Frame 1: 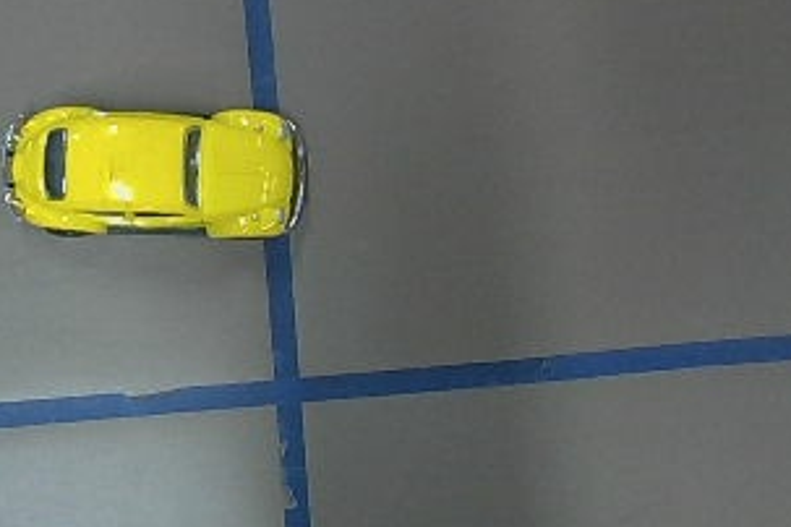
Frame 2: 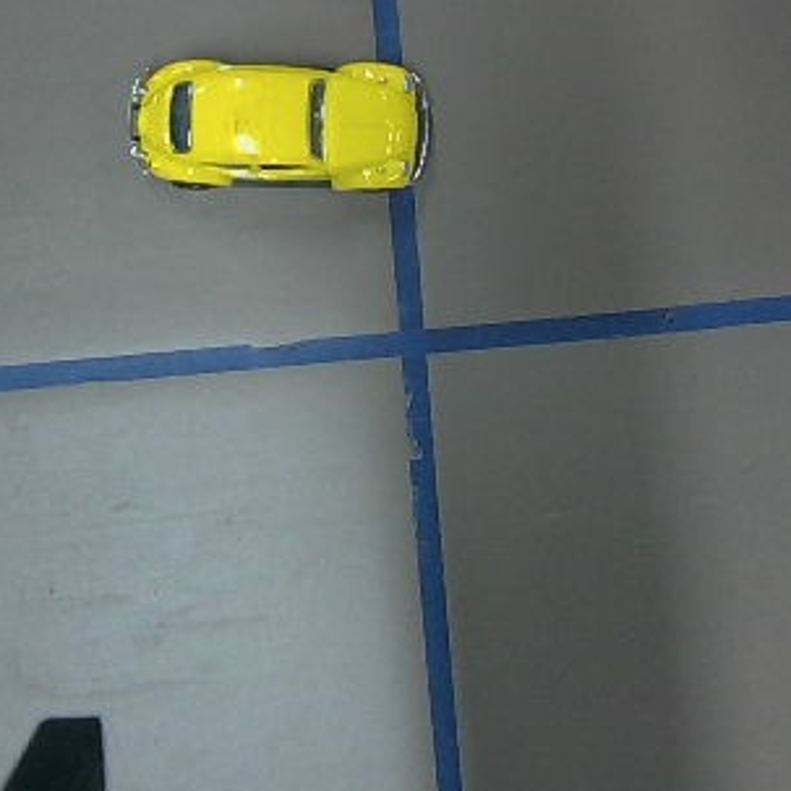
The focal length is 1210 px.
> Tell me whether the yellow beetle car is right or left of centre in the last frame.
Left.
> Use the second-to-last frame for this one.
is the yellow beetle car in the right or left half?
Left.
